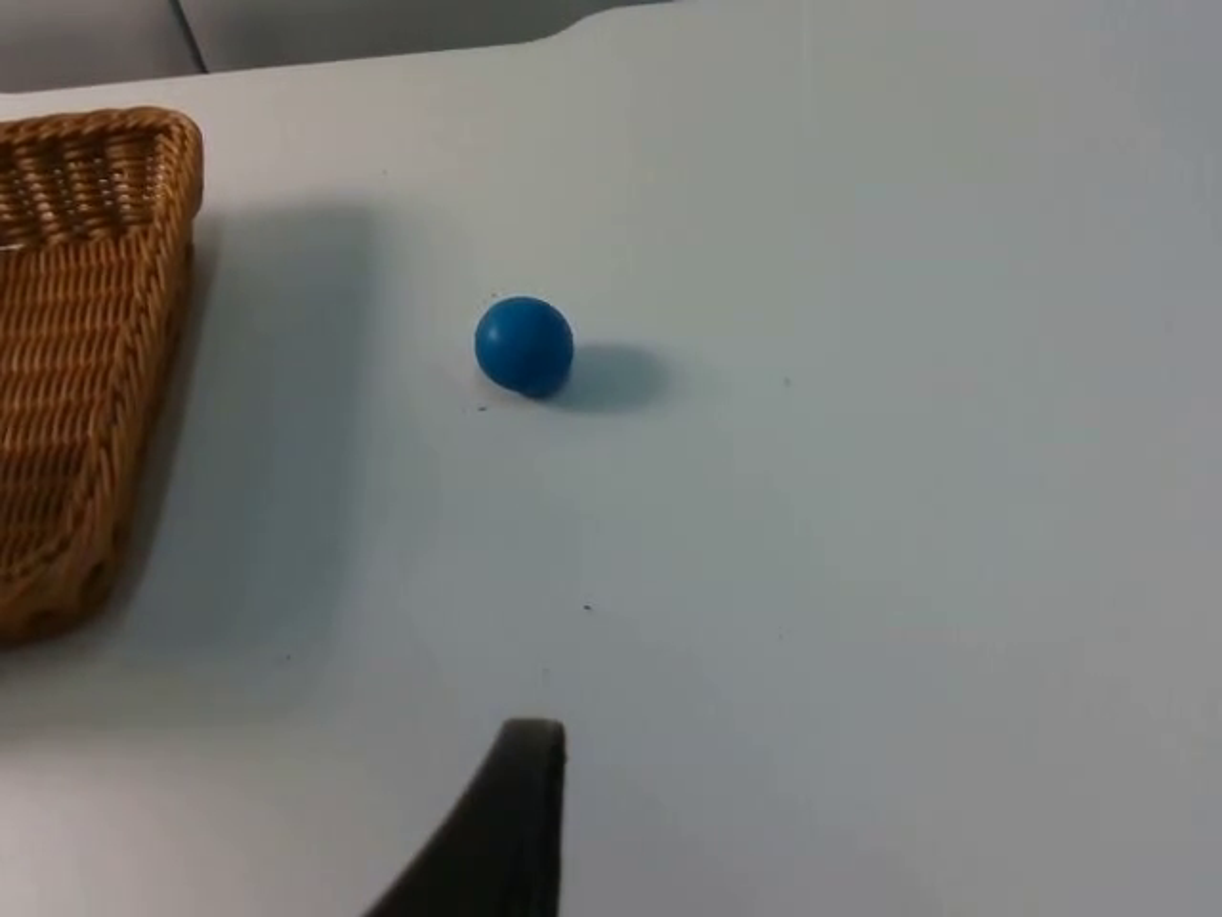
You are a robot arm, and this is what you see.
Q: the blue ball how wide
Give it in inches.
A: 1.7
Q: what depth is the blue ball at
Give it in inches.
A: 19.8
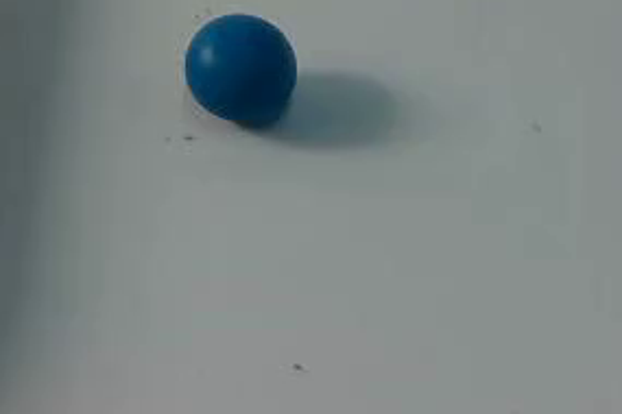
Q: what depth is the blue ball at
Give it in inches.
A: 19.9
